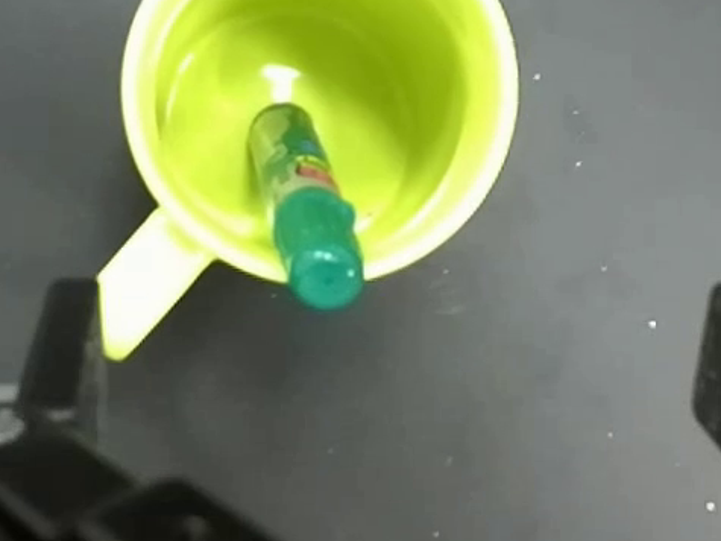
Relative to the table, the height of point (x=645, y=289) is 0.0 centimetres.
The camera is 33.8 centimetres above the table.
